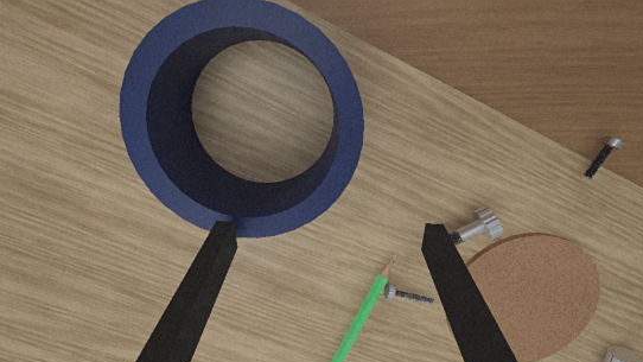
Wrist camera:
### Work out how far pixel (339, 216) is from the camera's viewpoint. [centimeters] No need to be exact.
19 cm

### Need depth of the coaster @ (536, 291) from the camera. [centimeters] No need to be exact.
21 cm

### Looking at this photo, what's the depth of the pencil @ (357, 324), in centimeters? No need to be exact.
21 cm

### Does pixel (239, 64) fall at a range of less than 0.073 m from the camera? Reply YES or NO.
NO

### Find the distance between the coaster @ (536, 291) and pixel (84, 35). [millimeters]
299 mm

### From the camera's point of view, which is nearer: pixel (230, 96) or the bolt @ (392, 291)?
pixel (230, 96)

